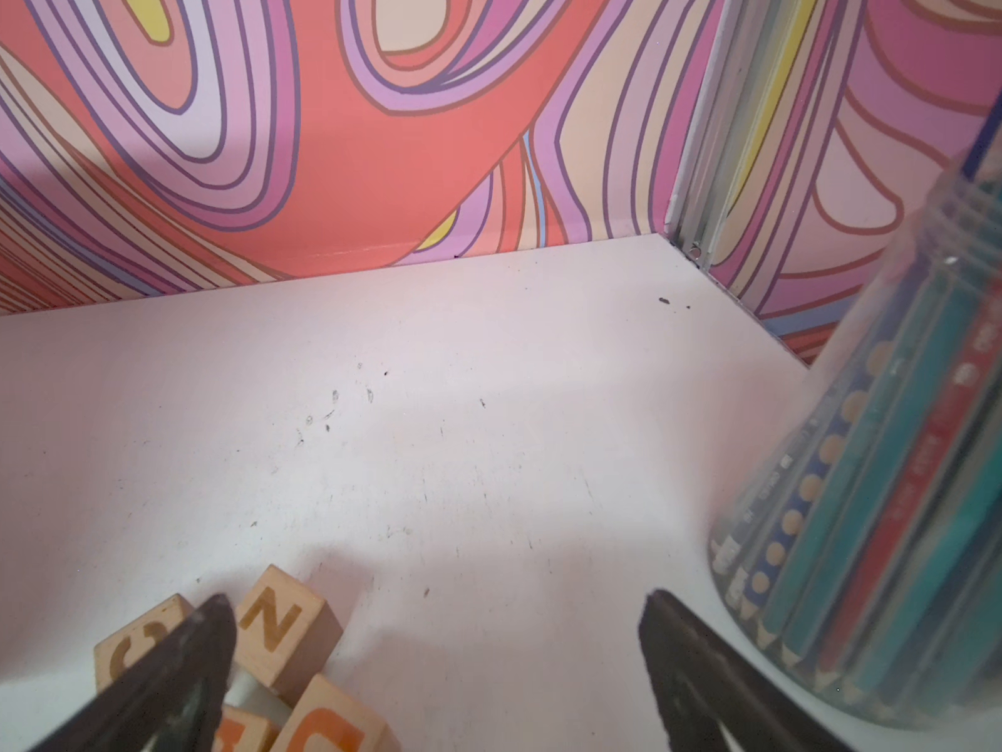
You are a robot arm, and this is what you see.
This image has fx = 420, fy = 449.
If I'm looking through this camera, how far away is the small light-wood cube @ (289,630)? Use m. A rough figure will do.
About 0.15 m
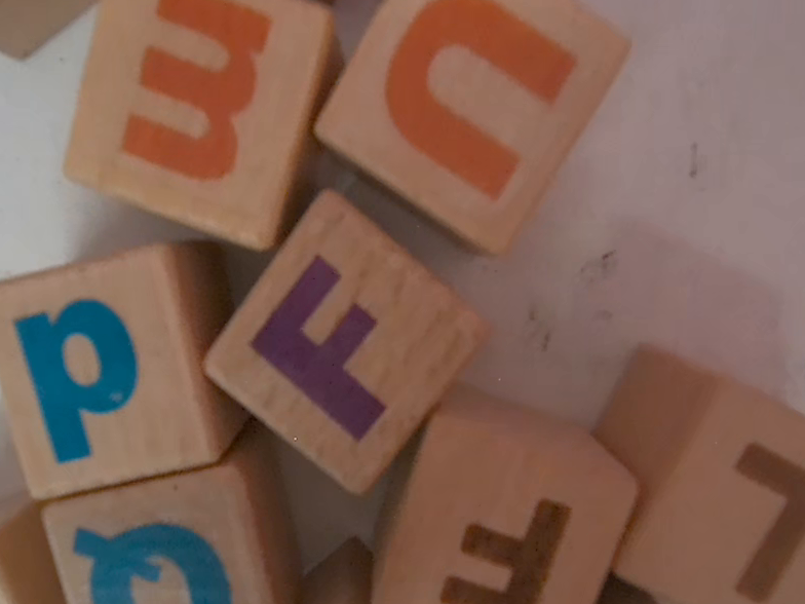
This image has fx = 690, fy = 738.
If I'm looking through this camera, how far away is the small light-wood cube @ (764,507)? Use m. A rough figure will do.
About 0.09 m
